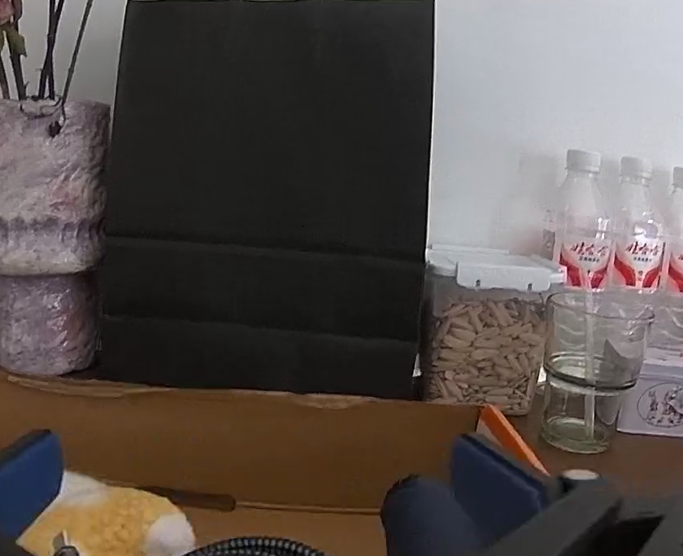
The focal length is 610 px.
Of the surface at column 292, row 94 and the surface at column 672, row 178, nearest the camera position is the surface at column 292, row 94.
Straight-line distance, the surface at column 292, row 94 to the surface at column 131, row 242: 7 inches.
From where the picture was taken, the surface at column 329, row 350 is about 19 inches away.
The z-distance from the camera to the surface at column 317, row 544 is 12 inches.
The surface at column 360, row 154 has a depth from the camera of 18 inches.
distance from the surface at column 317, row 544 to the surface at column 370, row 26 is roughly 14 inches
